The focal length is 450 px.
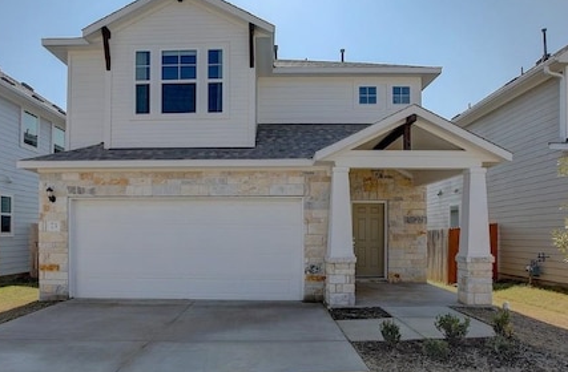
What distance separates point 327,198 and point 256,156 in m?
1.79

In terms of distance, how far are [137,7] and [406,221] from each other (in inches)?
340

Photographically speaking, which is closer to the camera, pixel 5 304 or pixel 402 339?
pixel 402 339

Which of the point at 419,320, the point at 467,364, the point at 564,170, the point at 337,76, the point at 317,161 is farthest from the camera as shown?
the point at 337,76

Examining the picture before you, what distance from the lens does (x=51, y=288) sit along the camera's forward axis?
9560mm

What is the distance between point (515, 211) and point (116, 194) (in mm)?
11661

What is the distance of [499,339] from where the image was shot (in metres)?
5.91

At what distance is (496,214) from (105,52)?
12894 millimetres

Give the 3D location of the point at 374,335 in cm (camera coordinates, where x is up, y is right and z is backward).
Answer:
(-224, 135, -668)

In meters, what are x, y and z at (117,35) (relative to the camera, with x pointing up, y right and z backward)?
(3.55, -3.93, -10.71)

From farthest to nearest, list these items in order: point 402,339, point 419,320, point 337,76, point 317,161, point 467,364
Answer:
1. point 337,76
2. point 317,161
3. point 419,320
4. point 402,339
5. point 467,364

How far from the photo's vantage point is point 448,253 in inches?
541

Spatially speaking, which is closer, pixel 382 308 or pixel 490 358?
pixel 490 358

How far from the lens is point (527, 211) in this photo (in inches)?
534

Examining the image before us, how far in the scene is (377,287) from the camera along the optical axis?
37.4ft

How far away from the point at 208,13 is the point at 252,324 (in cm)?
735

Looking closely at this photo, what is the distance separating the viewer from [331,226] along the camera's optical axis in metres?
9.04

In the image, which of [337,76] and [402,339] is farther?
[337,76]

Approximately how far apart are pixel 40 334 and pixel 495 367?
6445mm

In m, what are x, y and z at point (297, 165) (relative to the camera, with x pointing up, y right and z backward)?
(0.42, 0.27, -9.54)

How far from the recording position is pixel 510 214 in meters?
14.5

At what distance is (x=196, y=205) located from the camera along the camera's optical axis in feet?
32.2

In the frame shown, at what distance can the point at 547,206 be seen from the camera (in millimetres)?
12614
